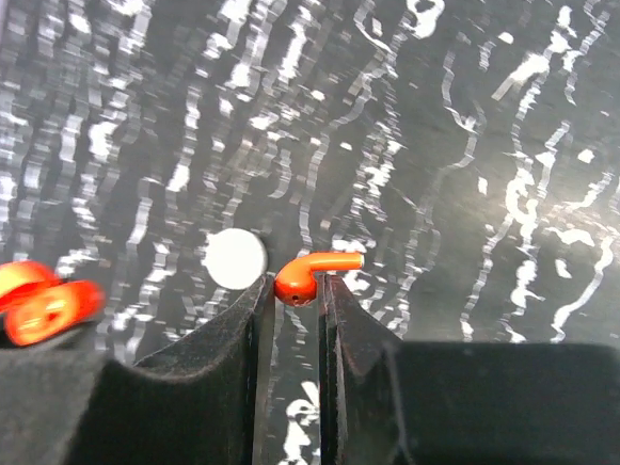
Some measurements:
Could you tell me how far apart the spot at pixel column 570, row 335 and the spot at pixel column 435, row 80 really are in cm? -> 18.4 cm
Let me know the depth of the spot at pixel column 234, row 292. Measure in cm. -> 36.1 cm
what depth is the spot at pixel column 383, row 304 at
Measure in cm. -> 29.9 cm
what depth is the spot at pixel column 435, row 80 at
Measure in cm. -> 28.5 cm
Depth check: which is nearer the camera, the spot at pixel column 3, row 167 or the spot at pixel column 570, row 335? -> the spot at pixel column 570, row 335
